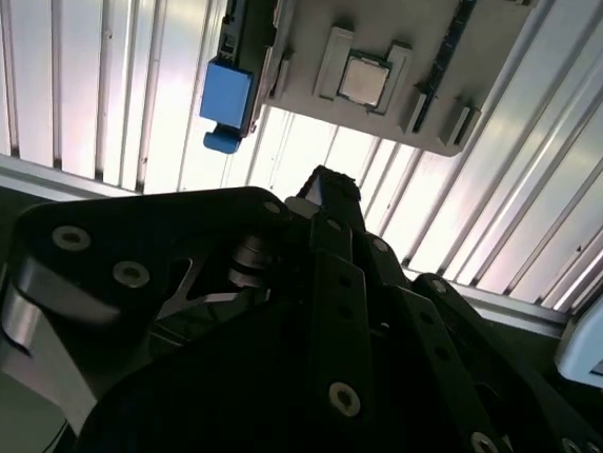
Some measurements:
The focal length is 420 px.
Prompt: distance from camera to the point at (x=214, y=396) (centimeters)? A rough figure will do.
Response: 7 cm, roughly.

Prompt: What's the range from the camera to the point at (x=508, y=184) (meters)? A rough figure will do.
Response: Around 0.38 m.

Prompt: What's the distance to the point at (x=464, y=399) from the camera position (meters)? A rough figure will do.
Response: Estimated at 0.08 m.

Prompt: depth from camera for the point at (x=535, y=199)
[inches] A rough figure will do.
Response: The point at (x=535, y=199) sits about 15 in away.

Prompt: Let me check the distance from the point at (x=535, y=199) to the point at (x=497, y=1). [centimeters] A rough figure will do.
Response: I get 18 cm.

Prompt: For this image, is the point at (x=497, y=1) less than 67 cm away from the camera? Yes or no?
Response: Yes.

